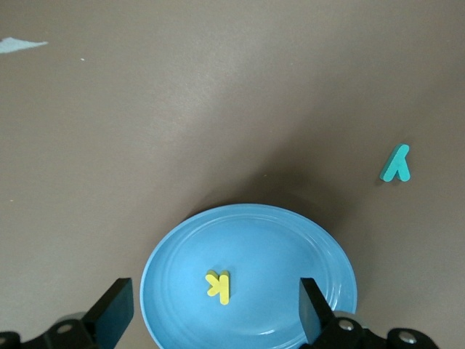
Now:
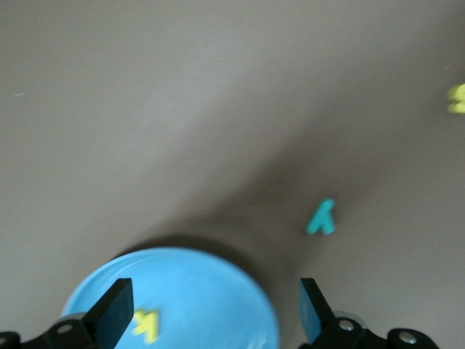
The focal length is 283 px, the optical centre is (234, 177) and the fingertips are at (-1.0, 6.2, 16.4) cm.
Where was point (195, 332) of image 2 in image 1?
[268, 291]
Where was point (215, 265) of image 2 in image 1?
[286, 219]
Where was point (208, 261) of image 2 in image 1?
[278, 216]
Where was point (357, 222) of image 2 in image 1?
[436, 166]
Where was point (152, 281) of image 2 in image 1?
[221, 243]
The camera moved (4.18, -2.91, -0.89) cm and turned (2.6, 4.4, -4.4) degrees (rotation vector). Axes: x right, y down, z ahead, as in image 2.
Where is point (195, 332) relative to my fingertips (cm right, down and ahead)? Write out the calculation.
Match in image 1: (268, 291)
Lens distortion: small
With the camera's turn undone = (268, 291) rotated by (-2.6, -4.4, 4.4) degrees = (237, 307)
Disparity in x = 237 - 195 = 42 px
Pixels from centre = 237 - 234 = 3 px
Depth = (focal length × move right - pixels from centre × move ahead) / disparity = (283 × 4.18 - 3 × (-0.89)) / 42 = (1182.94 - (-2.67)) / 42 = 1185.61 / 42 = 28.2 cm
Right of the camera ≈ -3.9 cm
Down from the camera ≈ 15.7 cm
From the fingertips = (right, down, depth) - fingertips = (-3.9, 15.7, 28.2) - (-1.0, 6.2, 16.4) = (-2.9, 9.5, 11.8) cm
If I closed now, would that point be between the fingertips? no
